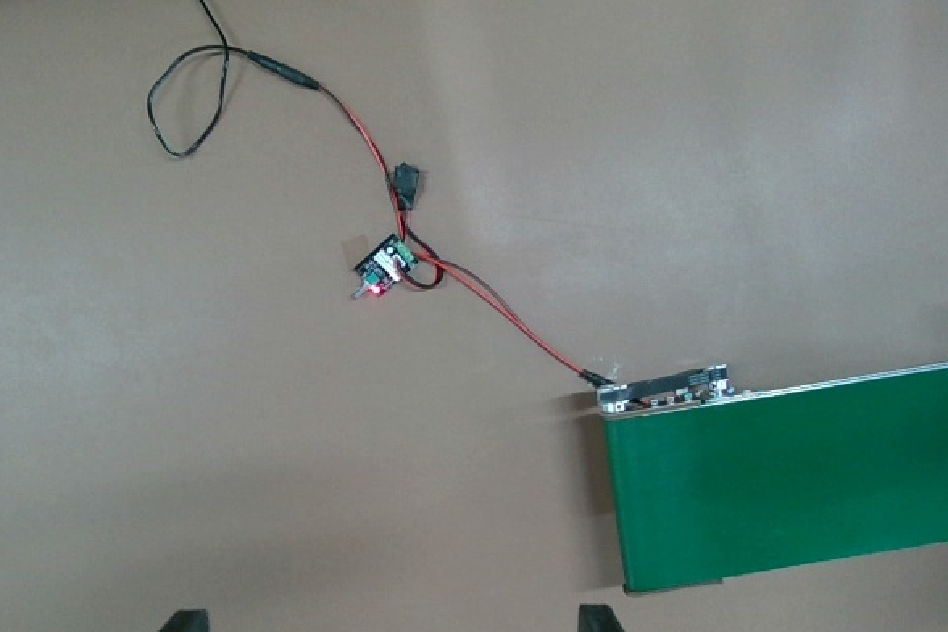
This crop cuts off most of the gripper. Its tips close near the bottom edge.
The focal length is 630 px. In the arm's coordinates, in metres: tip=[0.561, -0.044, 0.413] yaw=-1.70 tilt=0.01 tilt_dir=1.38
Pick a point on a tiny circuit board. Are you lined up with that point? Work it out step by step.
Tiny circuit board: pixel (390, 258)
Going straight down, the gripper lands at: (429, 413)
Gap right in the picture ≈ -0.031 m
Gap up in the picture ≈ 0.142 m
Picture right, in the arm's axes = (cos(yaw), sin(yaw)) = (cos(-1.70), sin(-1.70)) = (-0.129, -0.992)
Picture up, in the arm's axes = (-sin(yaw), cos(yaw)) = (0.992, -0.129)
Move = gap right · picture right + gap up · picture up = -0.031 · (-0.129, -0.992) + 0.142 · (0.992, -0.129) = (0.145, 0.012) m
Target = tip + move = (0.561, -0.044) + (0.145, 0.012) = (0.706, -0.032) m
Distance to move = √(0.145² + 0.012²) = 0.145 m
Lined up (within 0.02 m)? 0.145 ≥ 0.02, so no
